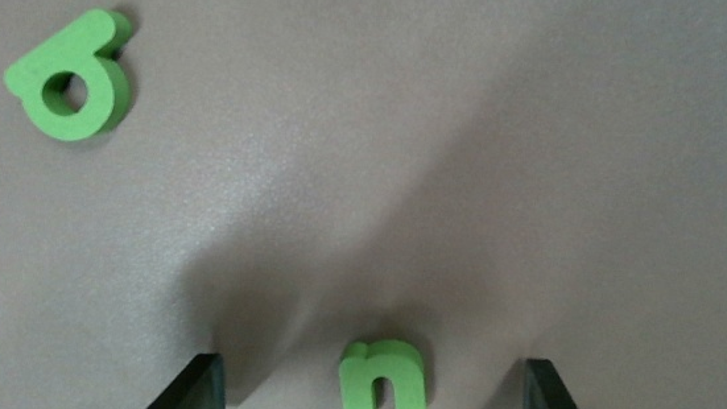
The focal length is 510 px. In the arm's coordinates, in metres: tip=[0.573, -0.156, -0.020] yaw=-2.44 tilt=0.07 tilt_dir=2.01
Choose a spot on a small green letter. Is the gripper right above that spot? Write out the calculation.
Small green letter: at (81, 49)
Going straight down, the gripper lands at: (374, 383)
Gap right in the picture ≈ -0.068 m
Gap up in the picture ≈ 0.103 m
Picture right, in the arm's axes = (cos(yaw), sin(yaw)) = (cos(-2.44), sin(-2.44)) = (-0.764, -0.645)
Picture up, in the arm's axes = (-sin(yaw), cos(yaw)) = (0.645, -0.764)
Move = gap right × picture right + gap up × picture up = -0.068 × (-0.764, -0.645) + 0.103 × (0.645, -0.764) = (0.118, -0.035) m
New position = tip + move = (0.573, -0.156) + (0.118, -0.035) = (0.691, -0.191) m
Length of the move = √(0.118² + (-0.035)²) = 0.123 m
Lined up (within 0.02 m)? 0.123 ≥ 0.02, so no
